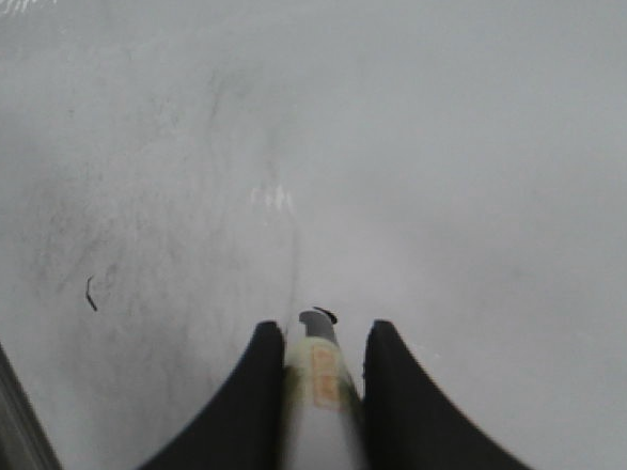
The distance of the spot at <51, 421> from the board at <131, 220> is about 9 centimeters.
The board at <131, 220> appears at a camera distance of 23 centimeters.
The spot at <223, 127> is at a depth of 22 centimeters.
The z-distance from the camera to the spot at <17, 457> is 22 centimeters.
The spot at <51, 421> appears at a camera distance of 22 centimeters.
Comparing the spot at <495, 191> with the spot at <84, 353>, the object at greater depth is the spot at <84, 353>.
